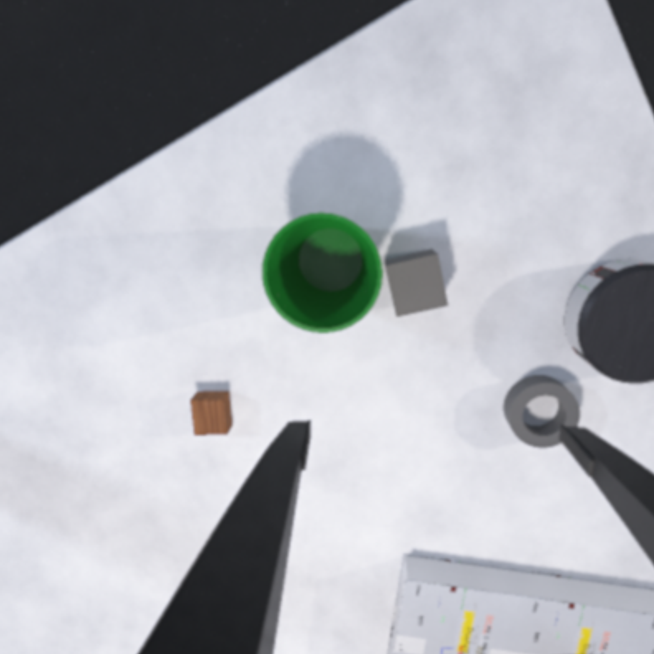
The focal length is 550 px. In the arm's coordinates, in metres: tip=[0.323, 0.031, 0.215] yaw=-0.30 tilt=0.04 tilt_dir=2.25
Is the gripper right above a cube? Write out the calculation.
Cube: pixel (417, 283)
Going straight down, the gripper lands at: (395, 283)
Error right in the image ≈ 0.015 m
Error up in the image ≈ 0.000 m
Image right, in the arm's axes = (cos(yaw), sin(yaw)) = (cos(-0.30), sin(-0.30)) = (0.955, -0.296)
Image up, in the arm's axes = (-sin(yaw), cos(yaw)) = (0.296, 0.955)
Move = error right × image right + error up × image up = 0.015 × (0.955, -0.296) + 0.000 × (0.296, 0.955) = (0.014, -0.004) m
New position = tip + move = (0.323, 0.031) + (0.014, -0.004) = (0.337, 0.027) m
Distance to move = √(0.014² + (-0.004)²) = 0.015 m
Lined up (within 0.02 m)? 0.015 < 0.02, so yes
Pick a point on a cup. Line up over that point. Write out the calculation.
Cup: pixel (322, 273)
Going straight down, the gripper lands at: (395, 283)
Error right in the image ≈ -0.053 m
Error up in the image ≈ 0.001 m
Image right, in the arm's axes = (cos(yaw), sin(yaw)) = (cos(-0.30), sin(-0.30)) = (0.955, -0.296)
Image up, in the arm's axes = (-sin(yaw), cos(yaw)) = (0.296, 0.955)
Move = error right × image right + error up × image up = -0.053 × (0.955, -0.296) + 0.001 × (0.296, 0.955) = (-0.050, 0.017) m
New position = tip + move = (0.323, 0.031) + (-0.050, 0.017) = (0.273, 0.048) m
Distance to move = √((-0.050)² + 0.017²) = 0.053 m
Lined up already (within 0.02 m)? 0.053 ≥ 0.02, so no
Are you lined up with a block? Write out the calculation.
Block: pixel (212, 413)
Going straight down, the gripper lands at: (395, 283)
Error right in the image ≈ -0.136 m
Error up in the image ≈ -0.107 m
Image right, in the arm's axes = (cos(yaw), sin(yaw)) = (cos(-0.30), sin(-0.30)) = (0.955, -0.296)
Image up, in the arm's axes = (-sin(yaw), cos(yaw)) = (0.296, 0.955)
Move = error right × image right + error up × image up = -0.136 × (0.955, -0.296) + (-0.107) × (0.296, 0.955) = (-0.162, -0.062) m
New position = tip + move = (0.323, 0.031) + (-0.162, -0.062) = (0.161, -0.031) m
Distance to move = √((-0.162)² + (-0.062)²) = 0.173 m
Lined up (within 0.02 m)? 0.173 ≥ 0.02, so no
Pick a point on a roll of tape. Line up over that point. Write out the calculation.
Roll of tape: pixel (545, 430)
Going straight down, the gripper lands at: (395, 283)
Error right in the image ≈ 0.119 m
Error up in the image ≈ -0.116 m
Image right, in the arm's axes = (cos(yaw), sin(yaw)) = (cos(-0.30), sin(-0.30)) = (0.955, -0.296)
Image up, in the arm's axes = (-sin(yaw), cos(yaw)) = (0.296, 0.955)
Move = error right × image right + error up × image up = 0.119 × (0.955, -0.296) + (-0.116) × (0.296, 0.955) = (0.079, -0.146) m
New position = tip + move = (0.323, 0.031) + (0.079, -0.146) = (0.402, -0.115) m
Distance to move = √(0.079² + (-0.146)²) = 0.166 m
Lined up already (within 0.02 m)? 0.166 ≥ 0.02, so no
